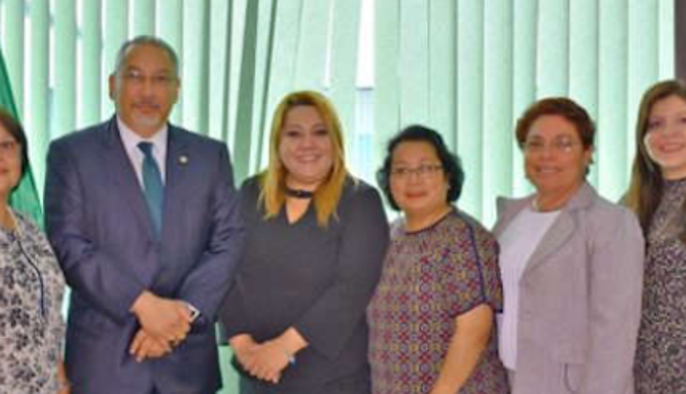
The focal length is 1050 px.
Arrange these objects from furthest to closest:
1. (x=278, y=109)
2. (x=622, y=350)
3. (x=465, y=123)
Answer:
(x=465, y=123) > (x=278, y=109) > (x=622, y=350)

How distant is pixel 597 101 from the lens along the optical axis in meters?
3.59

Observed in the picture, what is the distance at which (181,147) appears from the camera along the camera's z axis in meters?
2.99

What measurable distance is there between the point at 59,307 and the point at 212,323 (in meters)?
0.52

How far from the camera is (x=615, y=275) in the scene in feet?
8.48

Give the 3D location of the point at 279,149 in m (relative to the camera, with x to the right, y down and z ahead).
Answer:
(-0.18, -0.14, 2.98)

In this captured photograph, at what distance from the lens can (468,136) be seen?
3.68 metres

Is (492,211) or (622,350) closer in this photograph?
(622,350)

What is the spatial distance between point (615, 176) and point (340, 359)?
1.28 m

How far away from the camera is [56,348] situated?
2555 mm

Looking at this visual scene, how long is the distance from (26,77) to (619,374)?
2.38 m

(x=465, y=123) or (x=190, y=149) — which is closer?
(x=190, y=149)

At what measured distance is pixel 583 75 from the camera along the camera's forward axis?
3609 millimetres

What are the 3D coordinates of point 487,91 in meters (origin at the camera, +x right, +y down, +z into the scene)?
(0.49, -0.36, 3.67)

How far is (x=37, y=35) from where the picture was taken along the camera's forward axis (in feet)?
12.4

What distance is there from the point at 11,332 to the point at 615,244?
57.2 inches

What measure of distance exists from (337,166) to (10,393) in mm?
1108

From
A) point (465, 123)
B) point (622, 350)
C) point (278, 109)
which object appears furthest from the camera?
point (465, 123)

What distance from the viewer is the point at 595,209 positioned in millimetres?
2665

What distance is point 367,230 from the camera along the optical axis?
9.76ft

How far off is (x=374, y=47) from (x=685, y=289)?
1516 mm

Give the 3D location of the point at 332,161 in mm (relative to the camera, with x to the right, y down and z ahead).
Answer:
(-30, -99, 2986)

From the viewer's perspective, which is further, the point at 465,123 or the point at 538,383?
the point at 465,123
